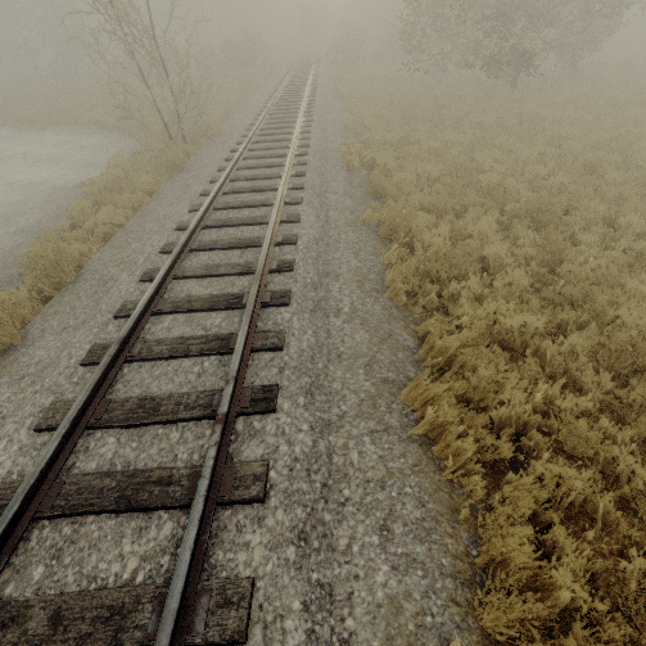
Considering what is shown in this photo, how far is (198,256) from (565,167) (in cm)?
946

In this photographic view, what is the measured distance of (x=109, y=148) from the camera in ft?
60.0

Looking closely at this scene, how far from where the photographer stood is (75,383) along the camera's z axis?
5.12 metres

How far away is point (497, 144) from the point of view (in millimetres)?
12676

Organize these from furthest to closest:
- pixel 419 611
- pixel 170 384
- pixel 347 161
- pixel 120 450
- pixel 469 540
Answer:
pixel 347 161, pixel 170 384, pixel 120 450, pixel 469 540, pixel 419 611

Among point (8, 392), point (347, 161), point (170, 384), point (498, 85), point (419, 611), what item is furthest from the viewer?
point (498, 85)

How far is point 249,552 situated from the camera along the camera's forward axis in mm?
3279

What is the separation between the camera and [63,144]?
19.7 meters

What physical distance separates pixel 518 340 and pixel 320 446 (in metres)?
3.32

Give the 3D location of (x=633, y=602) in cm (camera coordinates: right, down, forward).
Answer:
(259, 232, 322)

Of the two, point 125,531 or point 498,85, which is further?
point 498,85

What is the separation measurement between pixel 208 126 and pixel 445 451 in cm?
1648

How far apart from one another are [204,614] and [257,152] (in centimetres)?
1264

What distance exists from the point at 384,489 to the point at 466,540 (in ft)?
2.64

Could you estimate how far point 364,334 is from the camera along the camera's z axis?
5523 millimetres

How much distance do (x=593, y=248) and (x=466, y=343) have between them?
3.94 metres

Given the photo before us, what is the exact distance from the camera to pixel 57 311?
6.80 m

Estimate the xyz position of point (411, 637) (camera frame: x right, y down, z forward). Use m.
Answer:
(0.62, 2.17, 2.82)

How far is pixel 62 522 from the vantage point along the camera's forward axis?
12.1ft

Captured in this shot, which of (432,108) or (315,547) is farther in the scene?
(432,108)

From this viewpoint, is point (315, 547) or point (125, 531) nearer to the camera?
point (315, 547)
